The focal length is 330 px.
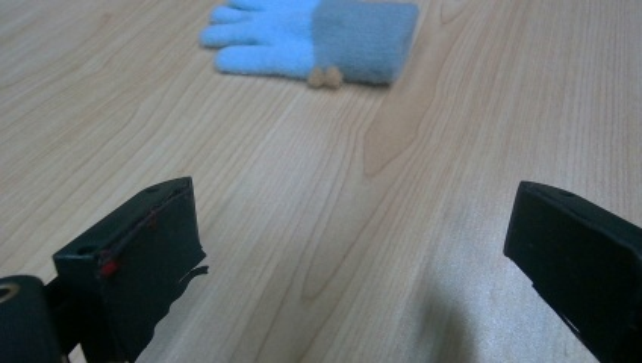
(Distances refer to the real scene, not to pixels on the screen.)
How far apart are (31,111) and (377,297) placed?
21.0 cm

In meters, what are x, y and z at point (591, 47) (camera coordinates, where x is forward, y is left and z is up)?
(0.186, -0.154, 0.077)

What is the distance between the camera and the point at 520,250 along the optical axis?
3.42 inches

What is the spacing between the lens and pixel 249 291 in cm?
12.0

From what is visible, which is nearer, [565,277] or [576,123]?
[565,277]

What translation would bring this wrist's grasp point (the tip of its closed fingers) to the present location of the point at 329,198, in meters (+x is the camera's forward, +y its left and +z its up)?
(0.027, 0.006, 0.000)

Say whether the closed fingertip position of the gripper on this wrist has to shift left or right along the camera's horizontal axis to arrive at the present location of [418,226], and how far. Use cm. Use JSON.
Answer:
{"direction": "right", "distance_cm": 2.9}

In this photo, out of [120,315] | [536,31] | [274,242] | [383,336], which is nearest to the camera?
[120,315]

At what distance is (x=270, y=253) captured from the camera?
0.128m

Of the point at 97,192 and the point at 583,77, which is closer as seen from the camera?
the point at 97,192

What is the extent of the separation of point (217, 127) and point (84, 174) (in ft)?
0.215

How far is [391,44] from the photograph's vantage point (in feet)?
0.555

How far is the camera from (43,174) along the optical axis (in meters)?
0.156

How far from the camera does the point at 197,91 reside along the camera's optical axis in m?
0.183

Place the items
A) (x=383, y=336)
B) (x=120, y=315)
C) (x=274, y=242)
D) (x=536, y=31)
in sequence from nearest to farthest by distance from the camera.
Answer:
(x=120, y=315) → (x=383, y=336) → (x=274, y=242) → (x=536, y=31)

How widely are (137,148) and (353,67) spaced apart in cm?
11.7

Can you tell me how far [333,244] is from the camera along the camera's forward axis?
0.128m

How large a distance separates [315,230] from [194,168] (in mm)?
66

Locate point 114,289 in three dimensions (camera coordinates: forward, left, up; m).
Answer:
(0.061, 0.039, -0.020)

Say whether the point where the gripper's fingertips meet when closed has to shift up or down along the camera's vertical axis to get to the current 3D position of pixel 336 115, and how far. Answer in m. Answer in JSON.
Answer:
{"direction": "up", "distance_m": 0.041}

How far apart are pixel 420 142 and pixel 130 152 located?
0.140 m

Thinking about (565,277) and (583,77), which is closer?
(565,277)

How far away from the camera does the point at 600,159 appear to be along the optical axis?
0.143 m

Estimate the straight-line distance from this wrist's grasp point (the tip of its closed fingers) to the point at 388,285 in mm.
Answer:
34

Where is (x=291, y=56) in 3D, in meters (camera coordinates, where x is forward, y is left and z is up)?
(0.181, 0.016, 0.069)

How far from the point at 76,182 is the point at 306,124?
4.40 inches

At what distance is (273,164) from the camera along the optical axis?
152mm
